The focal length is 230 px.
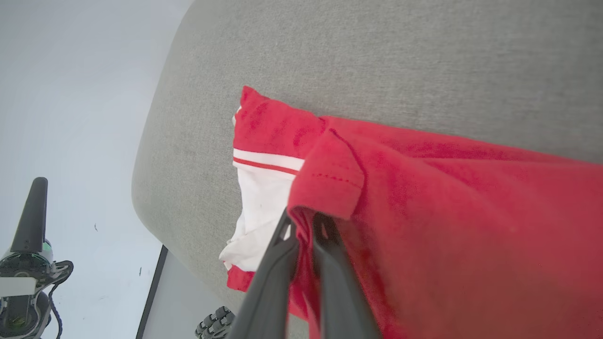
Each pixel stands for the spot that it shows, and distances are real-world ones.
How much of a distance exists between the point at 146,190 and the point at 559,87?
20.46 inches

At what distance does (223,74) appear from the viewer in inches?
12.35

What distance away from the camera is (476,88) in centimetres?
13.5

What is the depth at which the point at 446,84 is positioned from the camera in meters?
0.145

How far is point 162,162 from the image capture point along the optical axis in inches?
15.06

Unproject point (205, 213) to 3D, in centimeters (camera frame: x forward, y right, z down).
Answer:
(28.8, -11.8, 5.6)

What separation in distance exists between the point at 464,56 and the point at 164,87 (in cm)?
50.9

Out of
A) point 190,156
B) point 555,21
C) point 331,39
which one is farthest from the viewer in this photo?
point 190,156

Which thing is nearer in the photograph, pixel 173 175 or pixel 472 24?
pixel 472 24

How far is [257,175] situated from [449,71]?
0.149 meters

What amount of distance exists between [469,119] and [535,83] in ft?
0.115

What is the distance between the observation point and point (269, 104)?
7.29 inches

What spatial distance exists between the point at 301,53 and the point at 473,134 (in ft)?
0.550

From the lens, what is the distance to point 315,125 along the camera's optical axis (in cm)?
16.9

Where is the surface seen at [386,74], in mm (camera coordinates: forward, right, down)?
(171, 63, -69)

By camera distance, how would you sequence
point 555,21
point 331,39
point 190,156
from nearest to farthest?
point 555,21
point 331,39
point 190,156

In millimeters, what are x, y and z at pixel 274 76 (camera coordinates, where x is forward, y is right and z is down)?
(246, -28, -97)

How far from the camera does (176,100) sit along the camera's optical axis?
401mm

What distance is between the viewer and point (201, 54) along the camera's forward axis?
38.3 cm

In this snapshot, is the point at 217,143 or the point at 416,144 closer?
the point at 416,144

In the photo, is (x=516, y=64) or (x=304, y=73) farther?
(x=304, y=73)

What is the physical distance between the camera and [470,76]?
0.454 feet

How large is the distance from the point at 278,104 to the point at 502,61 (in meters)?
0.145
